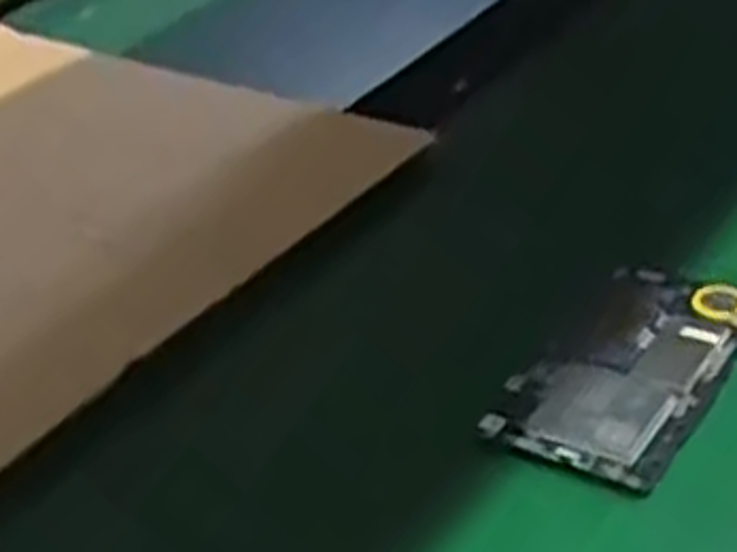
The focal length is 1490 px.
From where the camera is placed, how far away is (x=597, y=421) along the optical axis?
0.522 meters

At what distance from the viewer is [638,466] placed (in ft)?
1.663

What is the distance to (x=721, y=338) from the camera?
567mm

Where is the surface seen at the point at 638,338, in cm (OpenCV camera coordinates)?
(10.2, 2.4, 56.9)

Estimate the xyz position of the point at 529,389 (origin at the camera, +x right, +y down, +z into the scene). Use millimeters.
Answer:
(59, 42, 551)

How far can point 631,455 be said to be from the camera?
1.673 feet

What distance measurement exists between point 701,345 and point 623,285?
0.054m

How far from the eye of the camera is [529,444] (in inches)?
20.55

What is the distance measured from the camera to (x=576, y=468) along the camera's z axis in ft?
1.682

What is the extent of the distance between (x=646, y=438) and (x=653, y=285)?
0.336 feet

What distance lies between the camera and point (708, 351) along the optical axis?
1.846 feet

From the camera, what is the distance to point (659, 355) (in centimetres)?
56.4

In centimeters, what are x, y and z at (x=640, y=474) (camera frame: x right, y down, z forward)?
(9.2, 6.7, 50.6)

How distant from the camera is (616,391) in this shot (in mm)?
538
